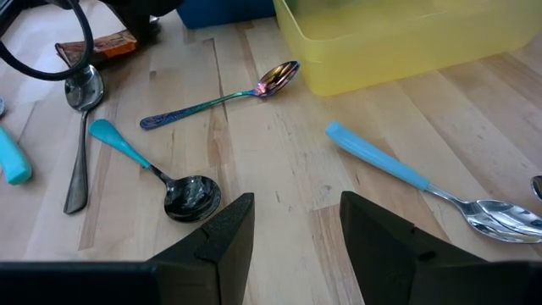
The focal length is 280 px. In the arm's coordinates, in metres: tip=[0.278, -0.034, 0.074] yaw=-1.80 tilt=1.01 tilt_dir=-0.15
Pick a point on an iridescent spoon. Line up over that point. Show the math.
Iridescent spoon: at (277, 77)
Going straight down, the gripper lands at: (307, 267)
Error right in the image ≈ -0.016 m
Error up in the image ≈ 0.181 m
Image right, in the arm's axes = (cos(yaw), sin(yaw)) = (cos(-1.80), sin(-1.80)) = (-0.227, -0.974)
Image up, in the arm's axes = (-sin(yaw), cos(yaw)) = (0.974, -0.227)
Move = error right · image right + error up · image up = -0.016 · (-0.227, -0.974) + 0.181 · (0.974, -0.227) = (0.180, -0.026) m
Target = tip + move = (0.278, -0.034) + (0.180, -0.026) = (0.458, -0.060) m
Distance to move = √(0.180² + (-0.026)²) = 0.182 m
Lined up before the move (within 0.02 m)? 0.182 ≥ 0.02, so no
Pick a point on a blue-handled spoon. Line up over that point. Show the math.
Blue-handled spoon: at (192, 195)
Going straight down, the gripper lands at: (307, 267)
Error right in the image ≈ -0.082 m
Error up in the image ≈ 0.051 m
Image right, in the arm's axes = (cos(yaw), sin(yaw)) = (cos(-1.80), sin(-1.80)) = (-0.227, -0.974)
Image up, in the arm's axes = (-sin(yaw), cos(yaw)) = (0.974, -0.227)
Move = error right · image right + error up · image up = -0.082 · (-0.227, -0.974) + 0.051 · (0.974, -0.227) = (0.068, 0.068) m
Target = tip + move = (0.278, -0.034) + (0.068, 0.068) = (0.346, 0.034) m
Distance to move = √(0.068² + 0.068²) = 0.096 m
Lined up before the move (within 0.02 m)? 0.096 ≥ 0.02, so no
